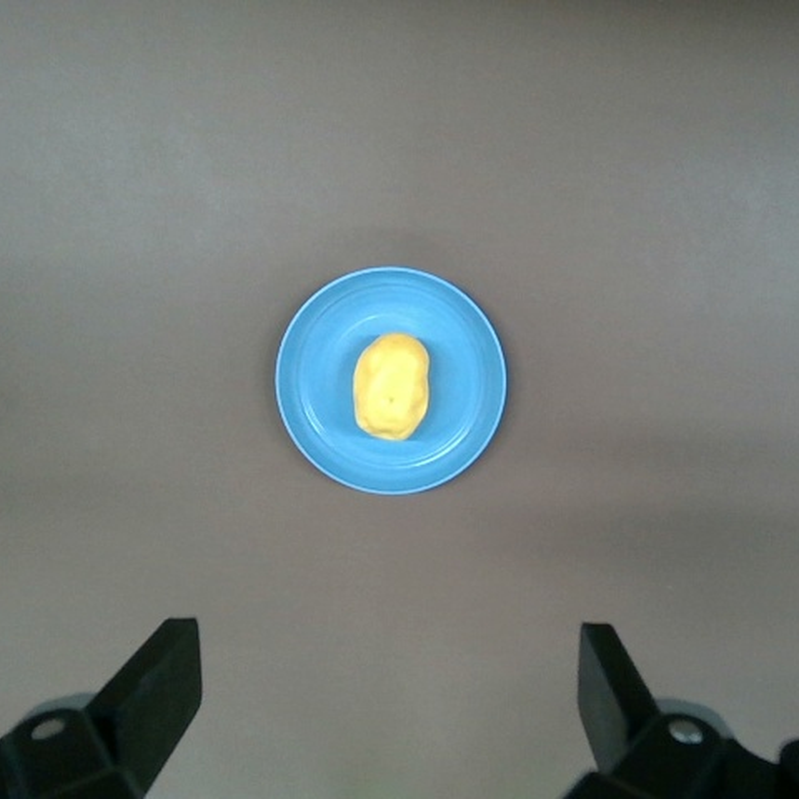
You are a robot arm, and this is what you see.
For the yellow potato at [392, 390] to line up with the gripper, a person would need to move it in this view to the right.
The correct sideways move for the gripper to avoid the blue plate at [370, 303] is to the right.
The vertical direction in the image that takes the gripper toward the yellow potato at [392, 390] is up.
